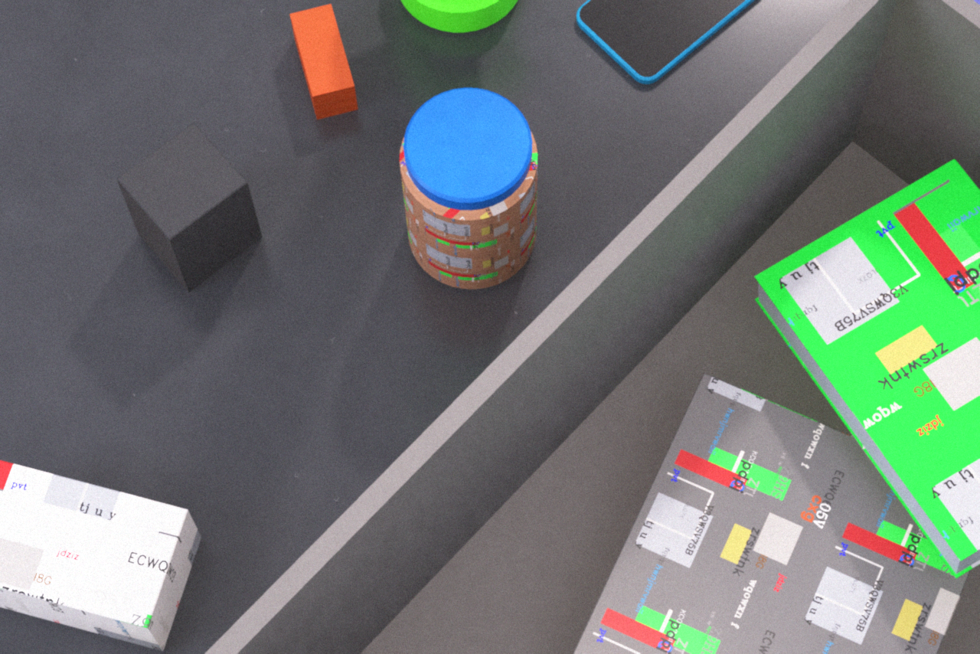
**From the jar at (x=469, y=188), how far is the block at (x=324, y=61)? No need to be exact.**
0.2 meters or so.

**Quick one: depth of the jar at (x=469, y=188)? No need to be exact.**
Roughly 1.3 meters.

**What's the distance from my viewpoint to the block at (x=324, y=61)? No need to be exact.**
About 1.5 meters.

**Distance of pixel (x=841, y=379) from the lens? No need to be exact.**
1.3 meters or so.

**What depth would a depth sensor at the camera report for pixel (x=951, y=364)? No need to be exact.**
Approximately 1.3 meters.

